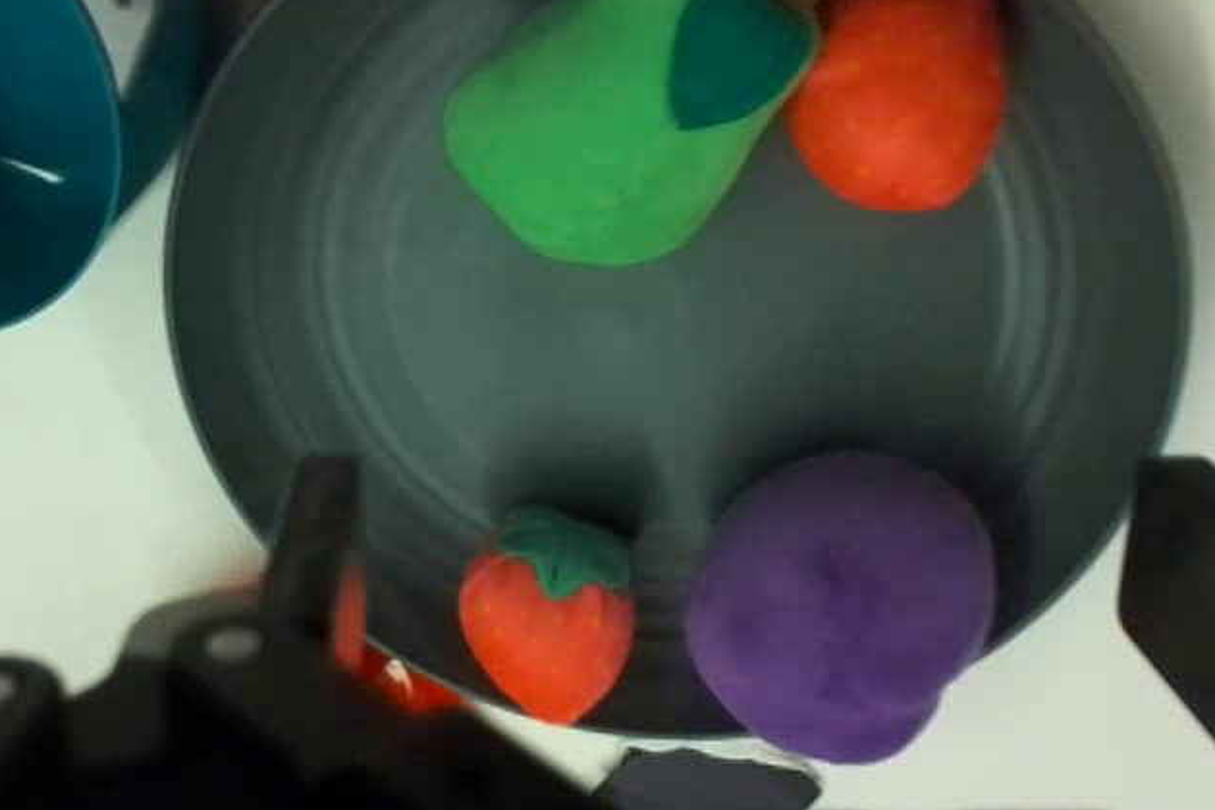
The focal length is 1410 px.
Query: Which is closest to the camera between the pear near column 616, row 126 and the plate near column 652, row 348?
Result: The pear is closest.
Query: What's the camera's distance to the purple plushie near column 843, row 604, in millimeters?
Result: I'd say 346 millimeters.
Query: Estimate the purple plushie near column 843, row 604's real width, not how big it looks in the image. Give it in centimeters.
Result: About 6.7 centimeters across.
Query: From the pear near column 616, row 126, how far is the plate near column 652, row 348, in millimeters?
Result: Around 110 millimeters.
